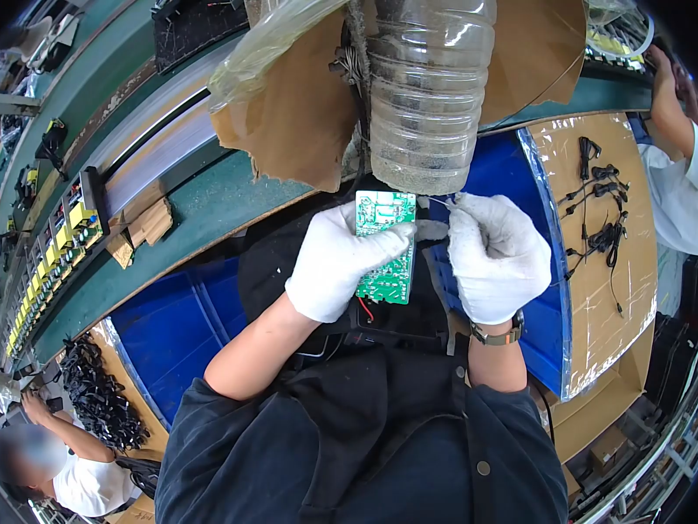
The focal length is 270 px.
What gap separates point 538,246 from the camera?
0.141 metres

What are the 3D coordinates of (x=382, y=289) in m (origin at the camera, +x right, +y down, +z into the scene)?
(0.027, 0.021, 0.210)

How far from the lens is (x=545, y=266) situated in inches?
5.74

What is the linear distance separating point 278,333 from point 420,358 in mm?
172

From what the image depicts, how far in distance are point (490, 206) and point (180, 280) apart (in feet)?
2.270

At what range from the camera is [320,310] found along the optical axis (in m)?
0.213

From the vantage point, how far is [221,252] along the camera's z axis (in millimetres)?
774

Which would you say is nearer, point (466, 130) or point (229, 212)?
point (466, 130)

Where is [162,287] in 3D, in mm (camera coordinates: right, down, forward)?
(-436, 54, 512)

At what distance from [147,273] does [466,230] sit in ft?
1.196

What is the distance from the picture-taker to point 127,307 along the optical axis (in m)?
0.382

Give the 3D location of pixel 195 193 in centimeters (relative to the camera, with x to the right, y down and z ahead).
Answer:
(-17.7, -8.3, 26.8)

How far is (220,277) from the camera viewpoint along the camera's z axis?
750 millimetres

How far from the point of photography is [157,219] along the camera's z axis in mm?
257

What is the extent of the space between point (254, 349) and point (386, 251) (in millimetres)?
182

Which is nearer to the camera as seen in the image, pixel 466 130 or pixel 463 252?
pixel 466 130

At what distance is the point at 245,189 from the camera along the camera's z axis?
26.9 centimetres

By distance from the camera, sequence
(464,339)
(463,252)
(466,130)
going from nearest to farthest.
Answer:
(466,130) < (463,252) < (464,339)

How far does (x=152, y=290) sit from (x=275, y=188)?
0.439m

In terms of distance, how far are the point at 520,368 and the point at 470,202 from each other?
0.269 m

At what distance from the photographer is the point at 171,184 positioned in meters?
0.264

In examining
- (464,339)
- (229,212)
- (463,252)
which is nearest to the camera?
(463,252)
